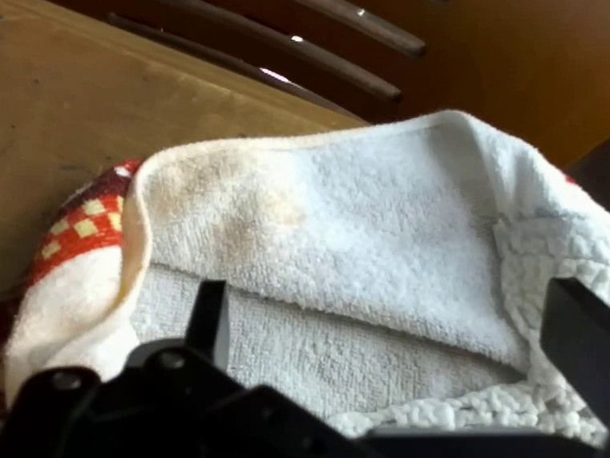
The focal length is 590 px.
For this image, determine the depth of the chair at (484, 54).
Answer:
~30.2 centimetres
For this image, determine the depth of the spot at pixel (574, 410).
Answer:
~24.1 centimetres
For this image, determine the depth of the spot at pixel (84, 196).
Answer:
~20.8 centimetres
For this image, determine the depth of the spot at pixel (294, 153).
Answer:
~25.7 centimetres
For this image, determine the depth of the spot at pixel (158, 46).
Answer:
~27.1 centimetres
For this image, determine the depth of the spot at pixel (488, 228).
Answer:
~26.6 centimetres
